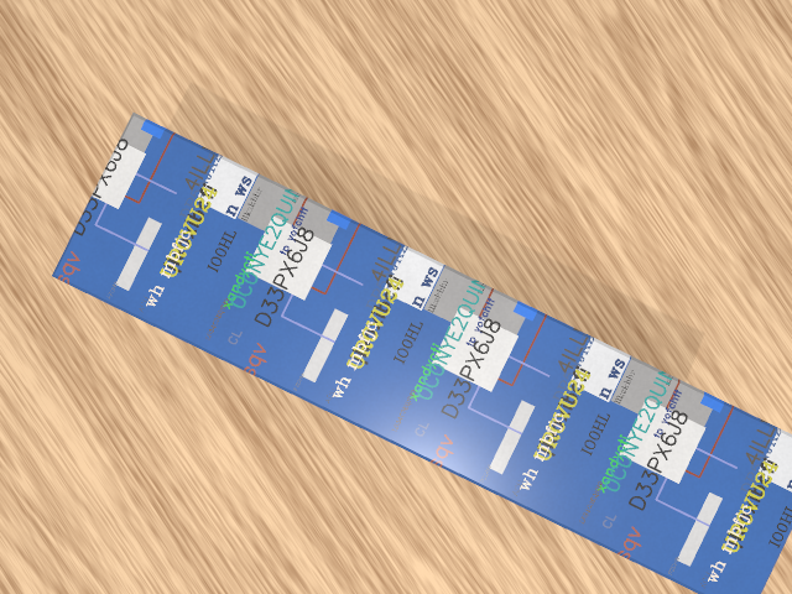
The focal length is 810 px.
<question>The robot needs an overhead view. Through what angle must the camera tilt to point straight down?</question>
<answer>~1 deg.</answer>
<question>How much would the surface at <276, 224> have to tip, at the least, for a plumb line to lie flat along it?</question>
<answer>~90 deg.</answer>
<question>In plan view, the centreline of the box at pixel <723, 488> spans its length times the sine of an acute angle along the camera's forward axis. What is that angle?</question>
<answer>~26 deg.</answer>
